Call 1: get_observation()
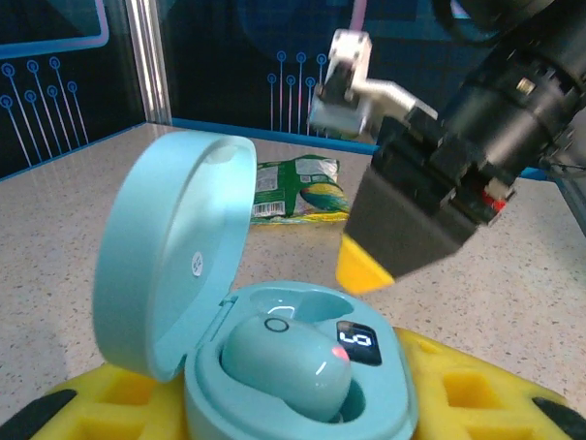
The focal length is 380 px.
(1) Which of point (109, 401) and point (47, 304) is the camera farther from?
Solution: point (47, 304)
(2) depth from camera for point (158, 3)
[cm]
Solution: 68.6 centimetres
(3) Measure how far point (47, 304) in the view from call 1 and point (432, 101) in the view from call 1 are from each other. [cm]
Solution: 57.5 centimetres
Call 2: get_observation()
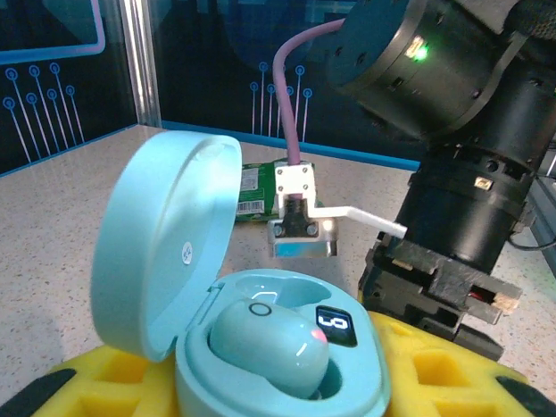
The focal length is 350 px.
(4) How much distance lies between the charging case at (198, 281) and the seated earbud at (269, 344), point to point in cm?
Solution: 3.6 centimetres
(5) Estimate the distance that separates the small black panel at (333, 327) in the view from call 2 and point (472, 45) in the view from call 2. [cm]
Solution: 13.8 centimetres
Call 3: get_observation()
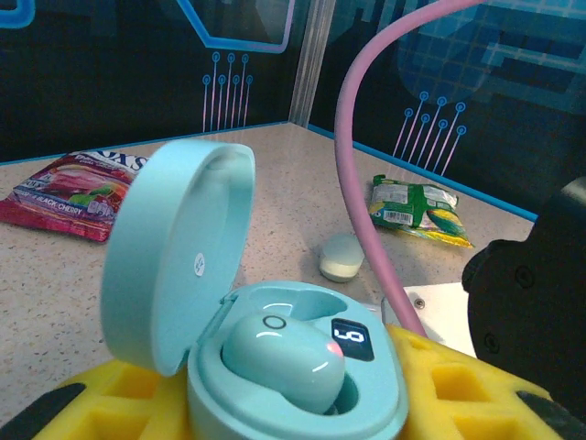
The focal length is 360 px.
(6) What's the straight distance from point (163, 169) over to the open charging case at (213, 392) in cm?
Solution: 3.4 centimetres
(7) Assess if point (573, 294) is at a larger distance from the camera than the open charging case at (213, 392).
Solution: yes
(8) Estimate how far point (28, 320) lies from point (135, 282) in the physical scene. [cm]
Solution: 25.8 centimetres
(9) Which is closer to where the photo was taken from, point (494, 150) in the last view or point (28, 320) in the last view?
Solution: point (28, 320) in the last view
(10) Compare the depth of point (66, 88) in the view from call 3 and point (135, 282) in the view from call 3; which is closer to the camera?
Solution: point (135, 282) in the view from call 3
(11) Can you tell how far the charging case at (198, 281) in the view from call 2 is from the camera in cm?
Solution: 8.6 centimetres
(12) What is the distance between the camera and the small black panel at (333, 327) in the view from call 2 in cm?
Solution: 7.1 centimetres
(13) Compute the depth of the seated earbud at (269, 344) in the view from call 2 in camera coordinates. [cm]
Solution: 5.5 centimetres
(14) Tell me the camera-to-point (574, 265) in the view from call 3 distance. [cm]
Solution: 8.2 centimetres
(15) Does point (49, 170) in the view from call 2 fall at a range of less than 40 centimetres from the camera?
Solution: no
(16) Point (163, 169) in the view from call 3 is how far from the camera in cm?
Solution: 5.3 centimetres
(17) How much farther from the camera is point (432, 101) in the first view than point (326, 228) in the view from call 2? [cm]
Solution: 40.6 centimetres
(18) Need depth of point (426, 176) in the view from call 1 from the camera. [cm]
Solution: 18.1 centimetres
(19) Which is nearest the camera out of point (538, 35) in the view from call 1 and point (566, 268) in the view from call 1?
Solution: point (538, 35) in the view from call 1
